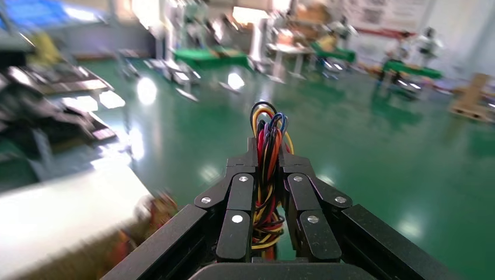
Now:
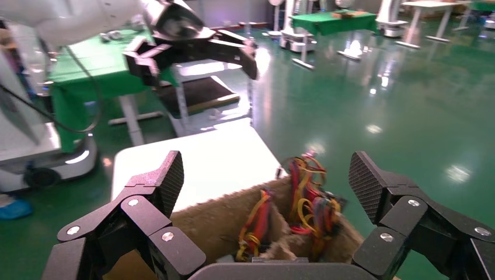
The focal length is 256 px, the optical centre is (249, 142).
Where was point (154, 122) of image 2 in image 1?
[6, 168]
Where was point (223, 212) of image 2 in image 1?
[81, 260]
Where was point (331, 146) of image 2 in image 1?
[217, 173]
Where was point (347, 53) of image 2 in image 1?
[228, 86]
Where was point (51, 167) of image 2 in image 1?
out of view
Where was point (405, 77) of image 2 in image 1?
[275, 107]
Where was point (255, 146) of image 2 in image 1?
[131, 185]
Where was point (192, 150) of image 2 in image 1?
[58, 197]
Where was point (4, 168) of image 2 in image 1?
out of view
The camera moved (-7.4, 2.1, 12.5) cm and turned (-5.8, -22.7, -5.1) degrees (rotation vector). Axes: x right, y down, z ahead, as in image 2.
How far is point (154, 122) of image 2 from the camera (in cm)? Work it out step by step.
In image 1: (6, 168)
Lens distortion: small
Corrected for the turn = (6, 168) rotated by (5.8, 22.7, 5.1) degrees = (152, 126)
Parallax in y = 126 - 122 = 4 px, too small to triangulate
Depth by eye ≈ 249.4 cm
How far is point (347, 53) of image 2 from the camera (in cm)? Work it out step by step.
In image 1: (228, 86)
Lens distortion: small
Corrected for the turn = (228, 86) rotated by (5.8, 22.7, 5.1) degrees = (340, 57)
Parallax in x = 340 - 347 = -7 px, too small to triangulate
Depth by eye ≈ 407.0 cm
